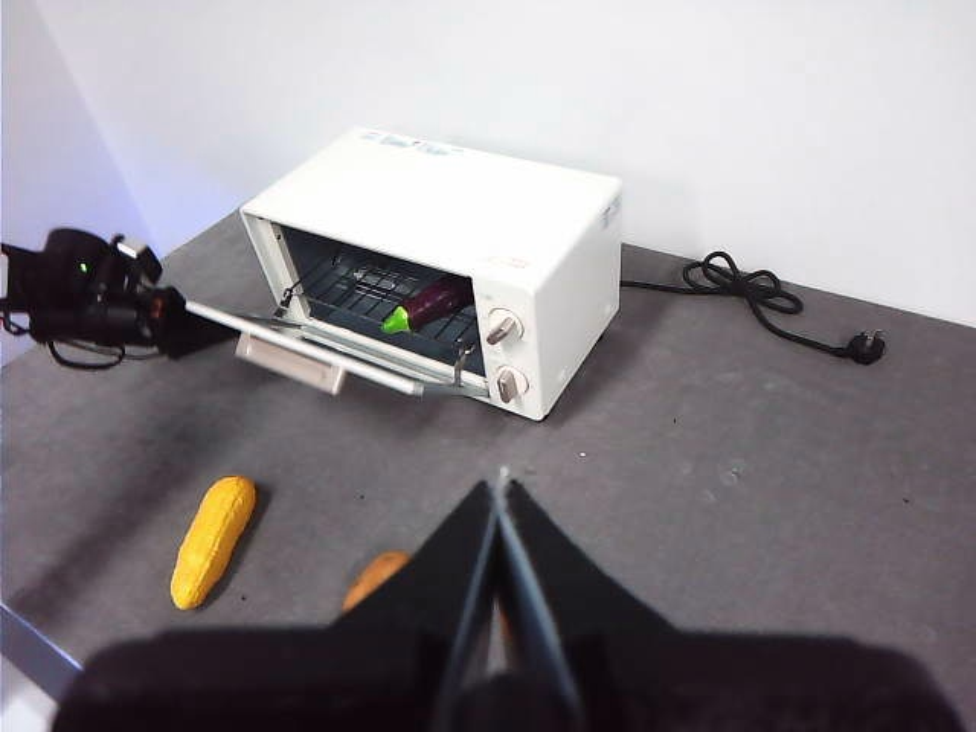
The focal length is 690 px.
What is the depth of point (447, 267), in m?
0.632
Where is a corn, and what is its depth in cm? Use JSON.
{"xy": [211, 537], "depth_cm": 63.6}
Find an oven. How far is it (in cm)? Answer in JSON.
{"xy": [519, 200], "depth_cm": 69.8}
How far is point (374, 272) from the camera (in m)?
0.900
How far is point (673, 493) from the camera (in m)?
0.673
